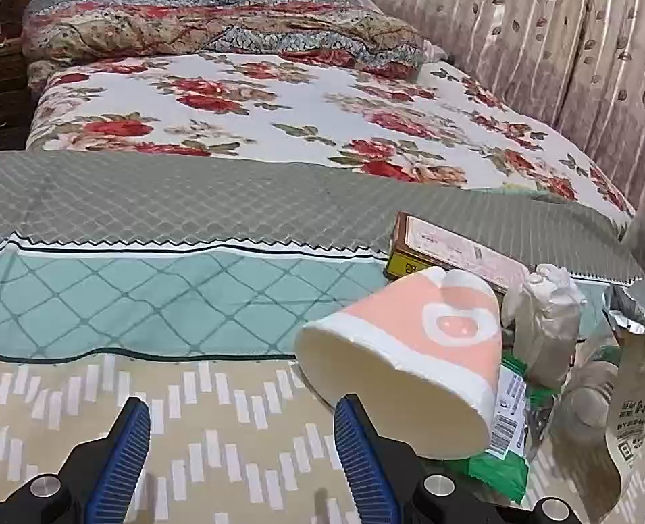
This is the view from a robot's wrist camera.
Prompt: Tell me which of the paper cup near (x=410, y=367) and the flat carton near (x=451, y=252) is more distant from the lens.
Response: the flat carton

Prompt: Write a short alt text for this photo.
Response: A crumpled pink and white paper cup lies among wrappers and a small box on a patterned cloth, in front of a floral bed.

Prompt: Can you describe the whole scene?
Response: A pink and white paper cup lies on its side on a cloth with grey, teal and beige sections, alongside a small box, a green wrapper, crumpled white paper and other packaging. The two jaws of a gripper reach in from the bottom edge. Behind them is a bed with a red and white floral cover, and a patterned curtain hangs at the right.

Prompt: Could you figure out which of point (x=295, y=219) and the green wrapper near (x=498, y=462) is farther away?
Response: point (x=295, y=219)

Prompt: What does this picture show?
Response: It shows a gripper's two dark jaws with blue ridged pads near a paper cup and other litter on a patterned cloth, with a bed behind.

